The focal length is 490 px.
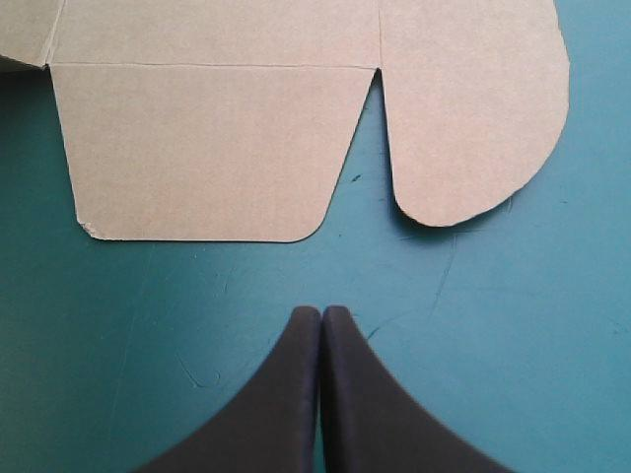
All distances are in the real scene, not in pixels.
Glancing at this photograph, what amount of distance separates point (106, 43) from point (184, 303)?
0.147m

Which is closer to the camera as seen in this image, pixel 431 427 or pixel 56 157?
pixel 431 427

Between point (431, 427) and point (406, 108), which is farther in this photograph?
point (406, 108)

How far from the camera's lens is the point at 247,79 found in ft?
0.833

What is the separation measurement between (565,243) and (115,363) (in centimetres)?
21.0

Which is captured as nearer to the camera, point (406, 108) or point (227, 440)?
point (227, 440)

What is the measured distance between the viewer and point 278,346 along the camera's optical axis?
0.097 metres

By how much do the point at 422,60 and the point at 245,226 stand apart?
0.124 metres

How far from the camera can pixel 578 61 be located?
255 mm

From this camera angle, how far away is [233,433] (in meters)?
0.068

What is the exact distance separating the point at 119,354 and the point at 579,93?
255mm

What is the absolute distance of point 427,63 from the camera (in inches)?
9.89

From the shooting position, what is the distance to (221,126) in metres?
0.247

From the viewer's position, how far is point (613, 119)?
24.4 centimetres

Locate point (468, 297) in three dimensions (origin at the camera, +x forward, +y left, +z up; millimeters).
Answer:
(219, -69, -37)

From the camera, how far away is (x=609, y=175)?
9.25 inches

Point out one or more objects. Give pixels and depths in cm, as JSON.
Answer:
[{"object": "lid panel", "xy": [473, 118], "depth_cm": 24.0}]

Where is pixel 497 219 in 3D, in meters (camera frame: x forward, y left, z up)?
(0.230, -0.086, -0.003)
